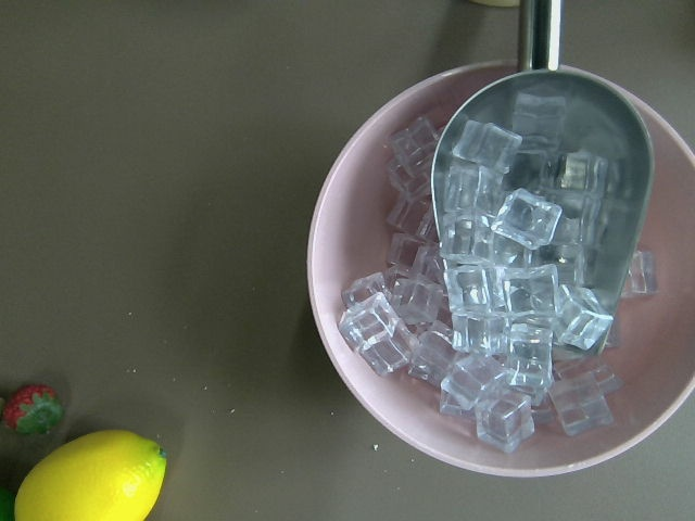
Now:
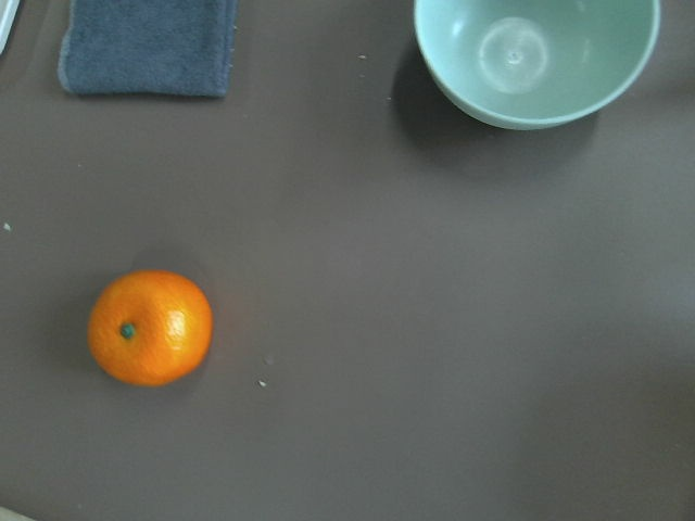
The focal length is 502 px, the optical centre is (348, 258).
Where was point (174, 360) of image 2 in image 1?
out of view
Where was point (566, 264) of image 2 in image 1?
[239, 75]
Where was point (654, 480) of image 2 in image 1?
[292, 266]
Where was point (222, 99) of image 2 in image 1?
out of view
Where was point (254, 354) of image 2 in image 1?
out of view
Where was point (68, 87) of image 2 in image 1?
out of view
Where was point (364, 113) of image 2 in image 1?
out of view
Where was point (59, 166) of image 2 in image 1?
out of view
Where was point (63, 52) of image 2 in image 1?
out of view
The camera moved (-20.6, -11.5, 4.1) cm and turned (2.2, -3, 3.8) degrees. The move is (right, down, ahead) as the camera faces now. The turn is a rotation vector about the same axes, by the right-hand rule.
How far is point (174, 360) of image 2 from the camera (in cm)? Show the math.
Same point in image 1: out of view, so can't triangulate
Depth by eye ≈ 30.3 cm
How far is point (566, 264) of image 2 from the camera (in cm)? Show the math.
Same point in image 1: (239, 75)
Lens distortion: small
Corrected for the turn = (239, 75) rotated by (-2.2, 3, -3.8) degrees = (256, 105)
Disparity in x = 256 - 566 = -310 px
Pixels from centre = 256 - 348 = -92 px
Depth = (focal length * move right - pixels from centre * move ahead) / disparity = (502 * (-20.6) - (-92) * 4.1) / (-310) = (-10341.2 - (-377.2)) / (-310) = -9964 / (-310) = 32.1 cm
